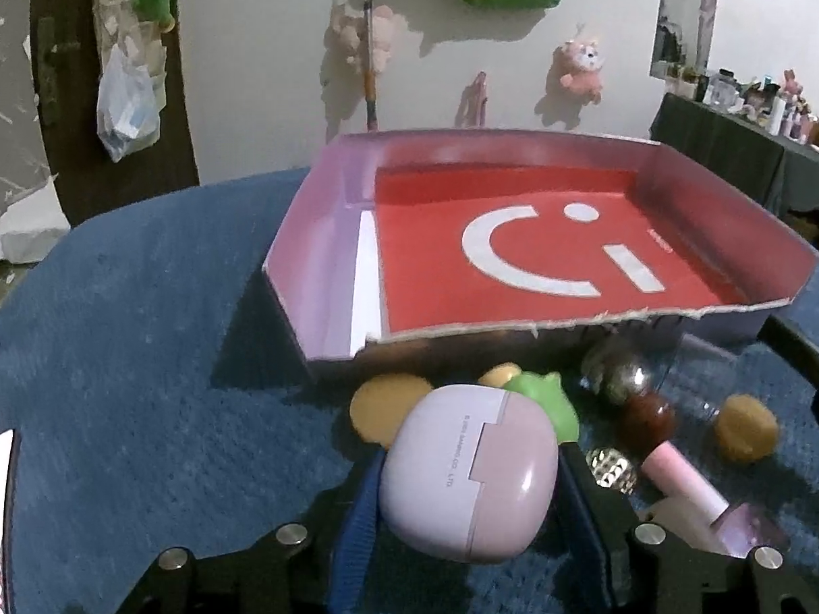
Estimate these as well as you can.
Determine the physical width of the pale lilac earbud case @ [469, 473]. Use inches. 1.8 in
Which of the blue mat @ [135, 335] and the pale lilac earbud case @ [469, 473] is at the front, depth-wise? The pale lilac earbud case
